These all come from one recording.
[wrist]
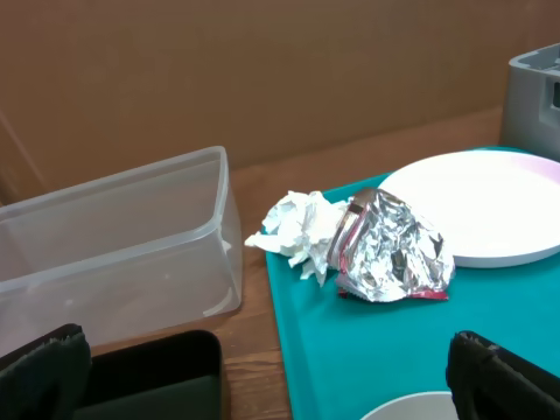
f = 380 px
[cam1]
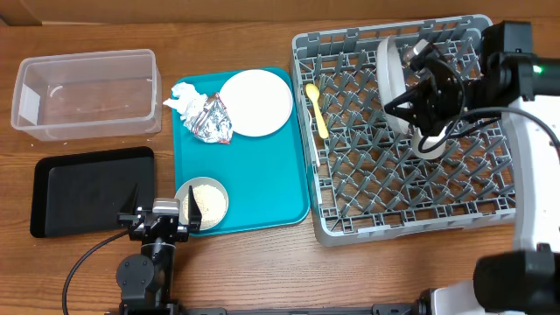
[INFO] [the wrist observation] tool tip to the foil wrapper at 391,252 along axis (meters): 0.186
